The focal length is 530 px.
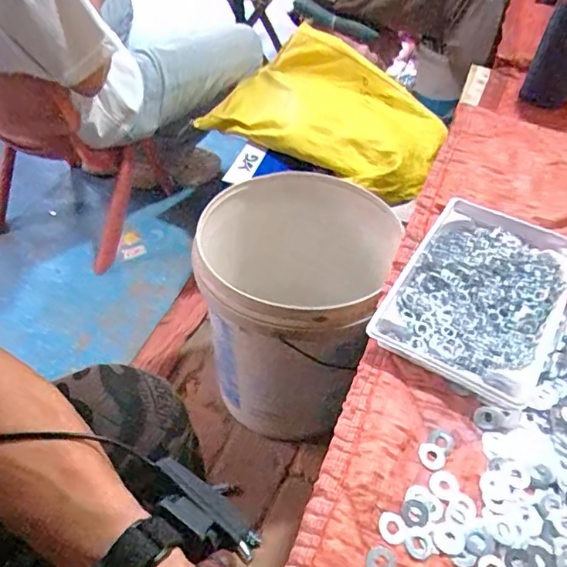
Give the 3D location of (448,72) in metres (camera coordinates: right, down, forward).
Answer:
(0.402, -0.515, 1.299)

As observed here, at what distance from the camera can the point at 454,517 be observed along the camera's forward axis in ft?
1.355

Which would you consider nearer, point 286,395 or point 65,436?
point 65,436

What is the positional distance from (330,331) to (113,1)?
89.4cm

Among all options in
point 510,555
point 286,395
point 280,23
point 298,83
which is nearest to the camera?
point 510,555

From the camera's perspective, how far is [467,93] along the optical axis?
793 millimetres

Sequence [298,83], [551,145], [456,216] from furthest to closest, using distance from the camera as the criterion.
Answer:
[298,83], [551,145], [456,216]

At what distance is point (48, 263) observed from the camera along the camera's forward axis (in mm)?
1172

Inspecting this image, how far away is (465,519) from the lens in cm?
41.2

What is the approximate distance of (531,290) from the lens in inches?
21.46

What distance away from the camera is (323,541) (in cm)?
39.8

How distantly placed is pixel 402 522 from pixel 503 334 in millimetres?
211

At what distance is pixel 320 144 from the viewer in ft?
3.148

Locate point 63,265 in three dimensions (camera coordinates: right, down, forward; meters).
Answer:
(-0.485, -0.040, 1.176)

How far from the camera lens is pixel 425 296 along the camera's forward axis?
54.6 cm

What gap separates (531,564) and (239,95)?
1.014 metres

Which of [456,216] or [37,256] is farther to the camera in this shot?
[37,256]

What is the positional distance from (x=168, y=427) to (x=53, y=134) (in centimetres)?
73.0

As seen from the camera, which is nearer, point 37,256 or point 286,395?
point 286,395

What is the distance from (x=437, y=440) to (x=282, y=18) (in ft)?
3.860

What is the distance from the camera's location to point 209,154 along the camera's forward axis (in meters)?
1.291

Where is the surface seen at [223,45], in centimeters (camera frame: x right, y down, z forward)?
(-13.0, -51.8, 116.2)

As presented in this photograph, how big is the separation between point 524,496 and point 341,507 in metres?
0.147
